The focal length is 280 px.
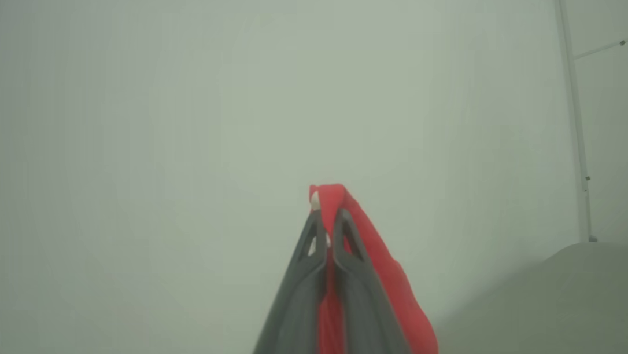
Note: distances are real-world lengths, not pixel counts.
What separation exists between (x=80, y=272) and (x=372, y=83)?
2.318 feet

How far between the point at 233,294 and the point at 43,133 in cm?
40.1

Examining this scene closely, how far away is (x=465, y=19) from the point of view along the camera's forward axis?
0.85 m

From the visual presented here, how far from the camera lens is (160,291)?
488 mm

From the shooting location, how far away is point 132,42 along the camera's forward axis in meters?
0.51

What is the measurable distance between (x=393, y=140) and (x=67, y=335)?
75.2cm

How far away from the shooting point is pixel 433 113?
0.78 m

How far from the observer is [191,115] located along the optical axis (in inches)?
21.31

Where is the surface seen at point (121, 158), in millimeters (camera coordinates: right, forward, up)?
(-317, 484, 30)

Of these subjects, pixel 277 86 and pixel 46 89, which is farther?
pixel 277 86

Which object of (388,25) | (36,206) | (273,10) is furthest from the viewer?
(388,25)

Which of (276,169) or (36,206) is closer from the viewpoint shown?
(36,206)

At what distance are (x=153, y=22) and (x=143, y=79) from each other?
0.11 m

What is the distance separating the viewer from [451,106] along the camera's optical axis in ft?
2.61

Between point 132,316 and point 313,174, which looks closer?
point 132,316

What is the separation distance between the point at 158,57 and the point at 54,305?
433 mm

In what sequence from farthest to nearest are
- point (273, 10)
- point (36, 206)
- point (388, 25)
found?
point (388, 25), point (273, 10), point (36, 206)

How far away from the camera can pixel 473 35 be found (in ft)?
2.81

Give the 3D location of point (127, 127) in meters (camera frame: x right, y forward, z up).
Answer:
(-0.310, 0.492, 0.082)

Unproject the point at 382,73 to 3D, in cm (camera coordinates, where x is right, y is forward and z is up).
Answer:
(18.1, 74.3, 27.1)

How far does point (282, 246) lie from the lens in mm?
600

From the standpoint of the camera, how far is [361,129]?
2.337 feet

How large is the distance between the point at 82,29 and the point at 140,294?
440 mm
